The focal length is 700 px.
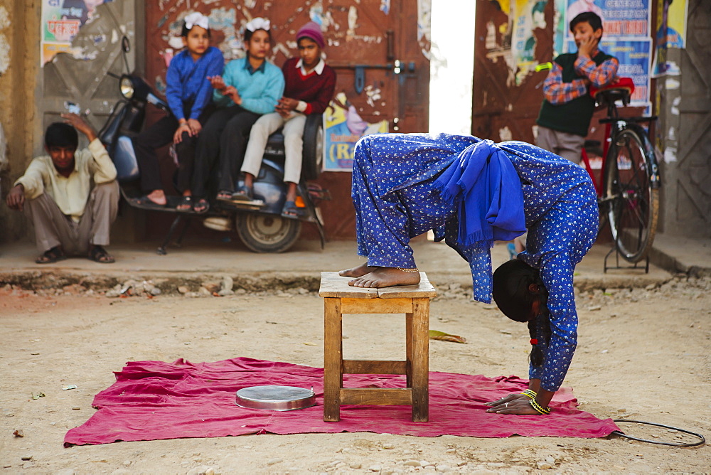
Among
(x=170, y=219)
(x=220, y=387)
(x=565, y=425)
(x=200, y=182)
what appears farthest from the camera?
(x=170, y=219)

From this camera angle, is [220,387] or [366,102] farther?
[366,102]

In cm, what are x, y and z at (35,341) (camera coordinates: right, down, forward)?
(-180, 59, 391)

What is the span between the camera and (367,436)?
2.51 meters

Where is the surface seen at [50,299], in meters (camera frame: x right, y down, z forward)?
(-2.22, 0.45, 5.06)

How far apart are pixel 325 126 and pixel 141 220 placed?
2.13 meters

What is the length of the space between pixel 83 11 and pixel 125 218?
2.03m

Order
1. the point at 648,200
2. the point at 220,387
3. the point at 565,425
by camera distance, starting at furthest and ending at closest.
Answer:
1. the point at 648,200
2. the point at 220,387
3. the point at 565,425

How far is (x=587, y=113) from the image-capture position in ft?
18.8

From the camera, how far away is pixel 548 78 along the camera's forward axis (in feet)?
18.9

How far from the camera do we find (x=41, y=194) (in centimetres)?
547

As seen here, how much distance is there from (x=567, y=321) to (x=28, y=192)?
4378 millimetres

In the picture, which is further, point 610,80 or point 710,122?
point 710,122

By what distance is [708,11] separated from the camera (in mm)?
6566

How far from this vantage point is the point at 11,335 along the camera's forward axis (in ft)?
13.3

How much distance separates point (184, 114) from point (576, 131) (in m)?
3.47

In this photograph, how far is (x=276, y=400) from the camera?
2.83 metres

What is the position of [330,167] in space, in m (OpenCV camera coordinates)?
(-0.27, -0.74, 7.33)

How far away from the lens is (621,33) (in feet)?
22.3

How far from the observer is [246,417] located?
2725 millimetres

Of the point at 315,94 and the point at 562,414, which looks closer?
the point at 562,414

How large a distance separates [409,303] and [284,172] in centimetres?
374

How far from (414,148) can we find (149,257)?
389 centimetres
